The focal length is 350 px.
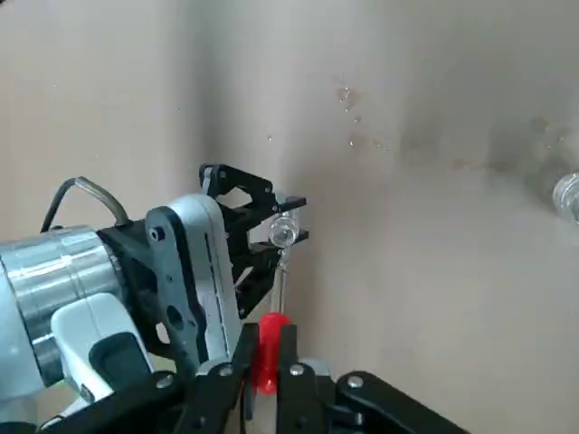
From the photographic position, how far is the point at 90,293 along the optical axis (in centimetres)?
19.6

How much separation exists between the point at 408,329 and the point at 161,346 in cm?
35.3

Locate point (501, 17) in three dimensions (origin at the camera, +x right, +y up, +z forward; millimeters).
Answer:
(217, 207, 357)

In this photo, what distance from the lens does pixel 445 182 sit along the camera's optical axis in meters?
0.413

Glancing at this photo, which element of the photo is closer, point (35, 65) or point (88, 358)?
point (88, 358)

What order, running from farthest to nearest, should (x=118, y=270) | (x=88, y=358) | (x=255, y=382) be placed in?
1. (x=118, y=270)
2. (x=88, y=358)
3. (x=255, y=382)

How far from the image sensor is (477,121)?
0.385 metres

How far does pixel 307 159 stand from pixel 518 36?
0.880 ft

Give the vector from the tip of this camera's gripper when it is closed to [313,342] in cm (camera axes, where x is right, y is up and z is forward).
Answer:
(4.4, -13.7, 38.6)

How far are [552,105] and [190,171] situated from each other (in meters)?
0.492

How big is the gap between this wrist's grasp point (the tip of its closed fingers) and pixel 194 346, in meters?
0.055

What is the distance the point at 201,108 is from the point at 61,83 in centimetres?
35.5

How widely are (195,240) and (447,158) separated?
0.336 metres

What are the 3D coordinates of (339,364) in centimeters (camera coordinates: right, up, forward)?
(7.4, -22.2, 52.8)

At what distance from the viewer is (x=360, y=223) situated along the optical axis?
1.541 feet

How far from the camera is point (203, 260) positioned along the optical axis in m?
0.179

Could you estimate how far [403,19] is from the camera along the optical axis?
39.7cm

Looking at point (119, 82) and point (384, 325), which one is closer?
point (384, 325)

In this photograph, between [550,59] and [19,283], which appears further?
[550,59]

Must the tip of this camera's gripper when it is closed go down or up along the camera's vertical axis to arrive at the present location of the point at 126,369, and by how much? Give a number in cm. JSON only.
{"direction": "down", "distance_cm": 2.5}

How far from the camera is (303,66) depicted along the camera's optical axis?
46.1 cm

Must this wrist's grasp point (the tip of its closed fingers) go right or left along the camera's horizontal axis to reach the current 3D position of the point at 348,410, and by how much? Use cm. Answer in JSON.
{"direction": "right", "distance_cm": 2.5}

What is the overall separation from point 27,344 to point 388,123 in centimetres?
40.0

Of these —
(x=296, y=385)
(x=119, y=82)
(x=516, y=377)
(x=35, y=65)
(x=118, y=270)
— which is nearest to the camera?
(x=296, y=385)

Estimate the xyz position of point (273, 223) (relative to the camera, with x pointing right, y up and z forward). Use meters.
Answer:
(-0.015, -0.005, 0.315)

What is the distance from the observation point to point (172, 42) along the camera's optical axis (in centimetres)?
54.9

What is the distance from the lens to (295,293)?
21.18 inches
